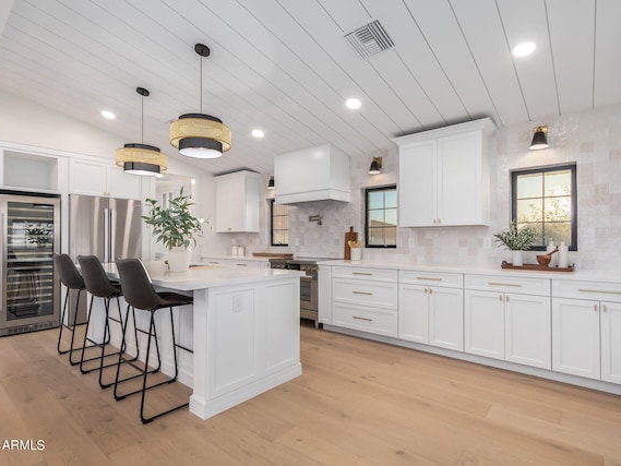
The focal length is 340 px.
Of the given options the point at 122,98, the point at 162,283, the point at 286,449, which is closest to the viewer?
the point at 286,449

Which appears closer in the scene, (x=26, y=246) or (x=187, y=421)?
(x=187, y=421)

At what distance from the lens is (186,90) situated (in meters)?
3.59

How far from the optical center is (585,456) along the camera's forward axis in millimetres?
1802

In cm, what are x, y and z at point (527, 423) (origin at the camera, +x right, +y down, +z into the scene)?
(138, 121, 212)

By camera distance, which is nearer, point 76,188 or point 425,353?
point 425,353

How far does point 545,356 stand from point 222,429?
8.38 feet

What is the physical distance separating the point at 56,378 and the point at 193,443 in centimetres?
170

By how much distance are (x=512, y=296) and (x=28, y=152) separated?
569 centimetres

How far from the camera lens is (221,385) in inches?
90.8

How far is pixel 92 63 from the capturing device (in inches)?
134

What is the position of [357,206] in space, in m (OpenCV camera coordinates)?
(0.66, -0.36, 4.72)

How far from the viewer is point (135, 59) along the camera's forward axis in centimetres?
319

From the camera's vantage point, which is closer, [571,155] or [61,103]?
[571,155]

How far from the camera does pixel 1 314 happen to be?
4096 mm

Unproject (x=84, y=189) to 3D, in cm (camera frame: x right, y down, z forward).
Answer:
(-312, -60, 478)

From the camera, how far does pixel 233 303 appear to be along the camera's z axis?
7.86 feet

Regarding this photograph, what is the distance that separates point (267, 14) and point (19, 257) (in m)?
4.18

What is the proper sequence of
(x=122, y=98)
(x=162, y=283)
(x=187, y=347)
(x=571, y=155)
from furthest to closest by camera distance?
(x=122, y=98) > (x=571, y=155) > (x=187, y=347) > (x=162, y=283)

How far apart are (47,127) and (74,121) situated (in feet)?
1.10

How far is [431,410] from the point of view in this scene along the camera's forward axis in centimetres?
230

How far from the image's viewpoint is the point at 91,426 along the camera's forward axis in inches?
83.6

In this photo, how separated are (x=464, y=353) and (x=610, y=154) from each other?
2205mm
